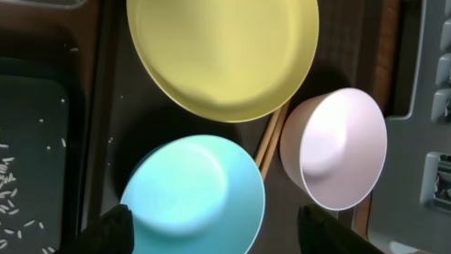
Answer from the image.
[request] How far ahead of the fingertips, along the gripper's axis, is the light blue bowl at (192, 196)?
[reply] approx. 13.7 cm
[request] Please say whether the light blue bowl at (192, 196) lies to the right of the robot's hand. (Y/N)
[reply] N
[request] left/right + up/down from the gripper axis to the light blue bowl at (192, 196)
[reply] 1.9 cm left / 11.2 cm down
